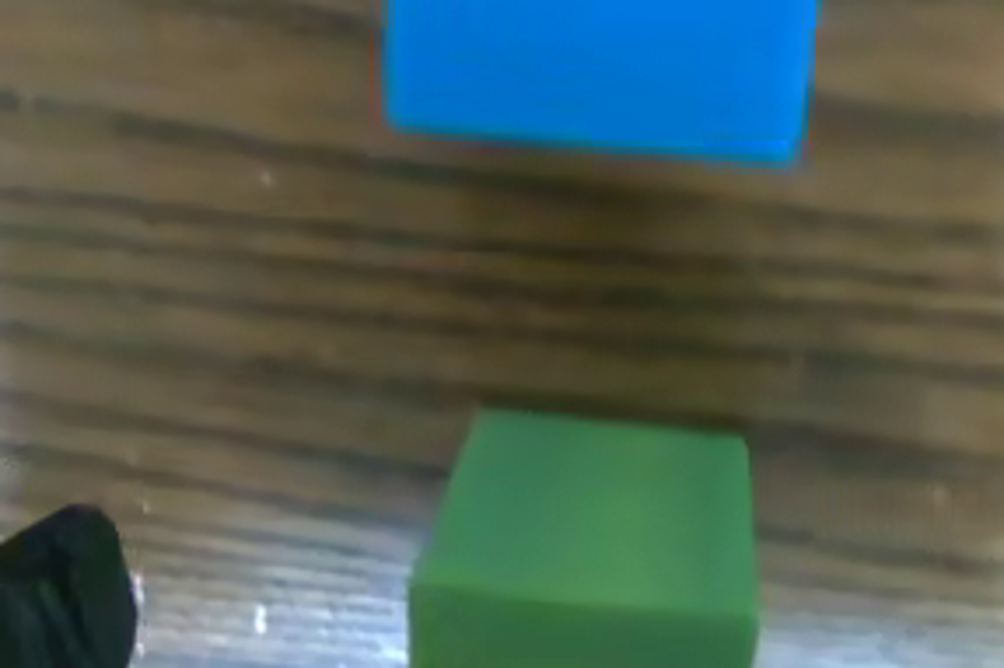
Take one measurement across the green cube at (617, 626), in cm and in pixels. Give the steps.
Real span ≈ 2.6 cm
Edges: (407, 623), (756, 629)
Span in pixels = sqrt((756 - 407)^2 + (629 - 623)^2) = 349 px
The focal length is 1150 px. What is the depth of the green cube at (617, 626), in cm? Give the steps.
Distance from the camera = focal length * real span / span in pixels = 1150 * 2.6 / 349 = 8.6 cm
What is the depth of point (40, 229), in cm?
10.6
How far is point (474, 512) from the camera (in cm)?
9.3
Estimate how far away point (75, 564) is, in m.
0.088
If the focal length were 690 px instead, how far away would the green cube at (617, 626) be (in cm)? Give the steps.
Distance from the camera = focal length * real span / span in pixels = 690 * 2.6 / 349 = 5.1 cm
